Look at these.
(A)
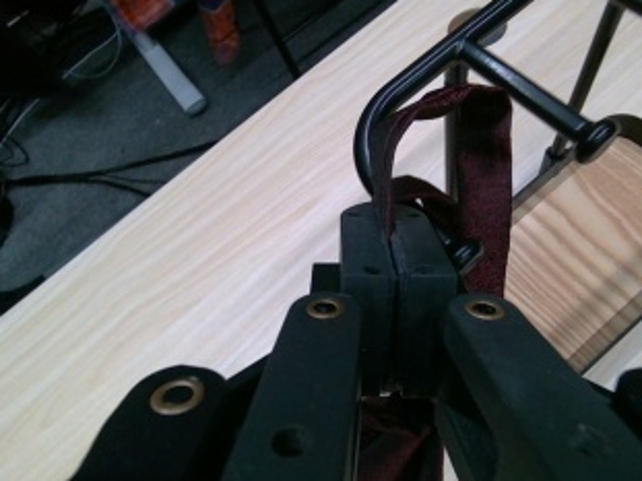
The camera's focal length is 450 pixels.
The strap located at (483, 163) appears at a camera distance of 112 millimeters.
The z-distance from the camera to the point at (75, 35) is 1680 millimeters.
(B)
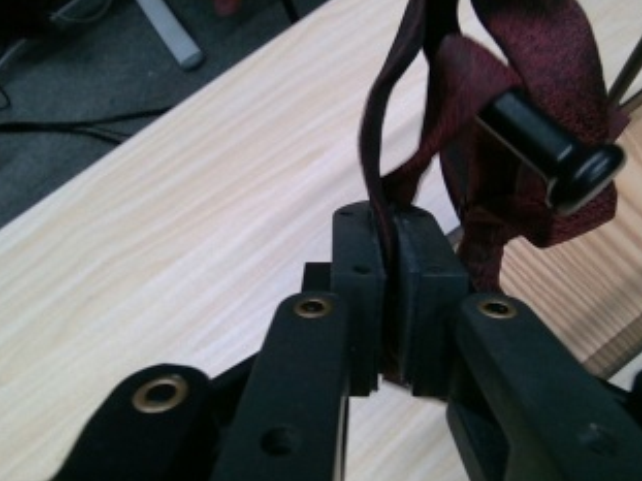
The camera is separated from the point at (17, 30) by 1348 millimeters.
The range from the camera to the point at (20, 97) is 1385 millimeters.
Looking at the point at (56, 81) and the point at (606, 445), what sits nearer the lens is the point at (606, 445).
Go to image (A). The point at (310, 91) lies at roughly 403 millimeters from the camera.
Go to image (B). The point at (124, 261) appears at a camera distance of 313 millimeters.
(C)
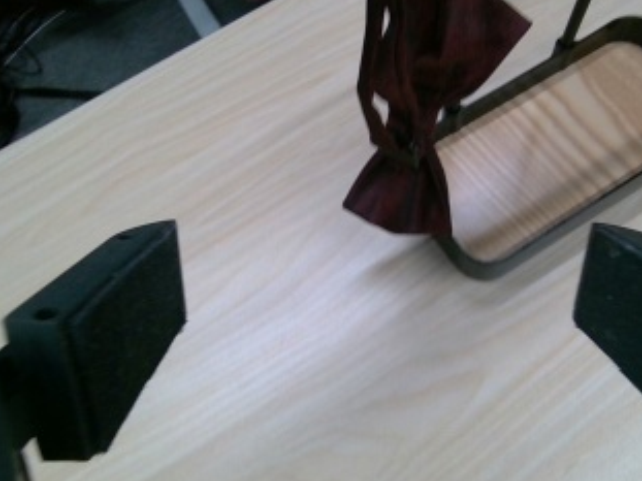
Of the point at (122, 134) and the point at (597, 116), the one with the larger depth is the point at (122, 134).
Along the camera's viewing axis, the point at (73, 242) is 339 millimeters out.
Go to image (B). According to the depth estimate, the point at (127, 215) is 328 millimeters from the camera.
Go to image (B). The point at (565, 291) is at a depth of 226 millimeters.
